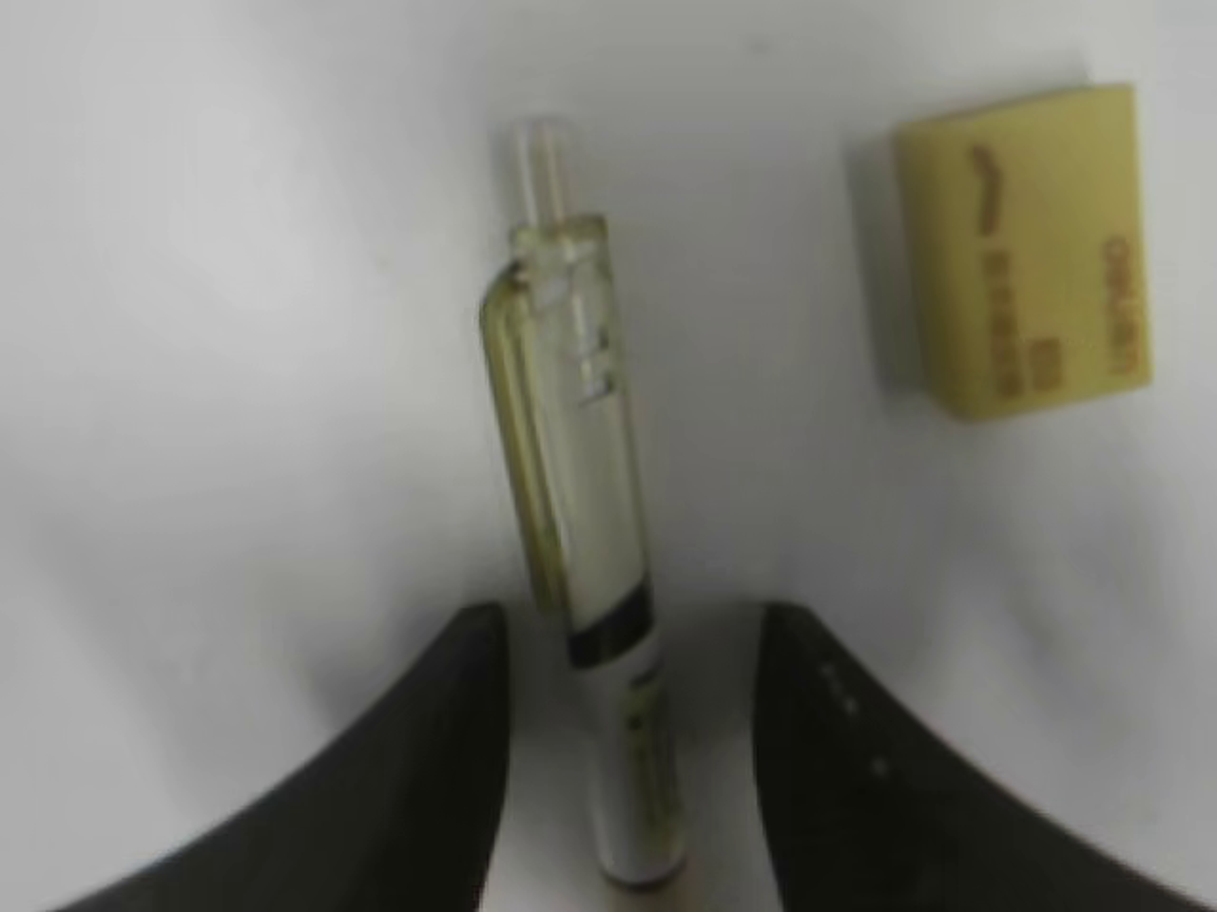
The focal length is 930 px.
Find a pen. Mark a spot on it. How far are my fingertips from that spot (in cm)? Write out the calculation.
Where the fingertips would meet: at (625, 668), depth: about 12.0 cm
Pen: at (580, 570), depth: about 11.2 cm
Ahead = object depth - fingertip depth = 11.2 - 12.0 = -0.8 cm
Right of the fingertips: about -0.6 cm
Down from the fingertips: about -1.4 cm
Total distance = sqrt(ahead^2 + right^2 + down^2) = sqrt((-0.8)^2 + (-0.6)^2 + (-1.4)^2) = 1.7 cm
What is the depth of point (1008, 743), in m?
0.128
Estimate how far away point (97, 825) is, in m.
0.128
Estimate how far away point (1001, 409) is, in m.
0.103
